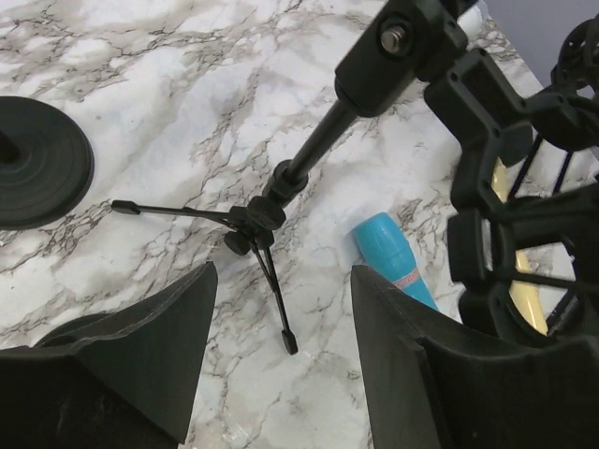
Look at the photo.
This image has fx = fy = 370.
Input: From where the camera stands, is the point at column 554, row 24 or the small black tripod stand at column 262, row 220 closer?
A) the small black tripod stand at column 262, row 220
B) the point at column 554, row 24
Output: A
Input: Using depth, how far is the small black tripod stand at column 262, row 220 from the point at column 471, row 209?
A) 8.9cm
B) 12.7cm
C) 6.2cm
D) 4.3cm
Output: B
Input: depth of the point at column 161, row 383
A) 13.8cm
B) 8.8cm
Output: B
Input: Which is nearer in depth, the point at column 285, row 87 or the point at column 515, row 118?
A) the point at column 285, row 87
B) the point at column 515, row 118
Output: B
Input: What is the true 3D distance from the point at column 554, row 24 to the point at column 285, row 87?
A) 40.1cm
B) 17.0cm
C) 26.1cm
Output: A
Input: What's the camera depth reading for the point at column 26, row 303?
A) 27.9cm
B) 48.5cm
Output: A
Input: Calculate the distance from the point at column 26, row 303 to the point at column 161, row 383.
A) 17.6cm
B) 26.2cm
C) 57.8cm
D) 38.9cm
Output: B
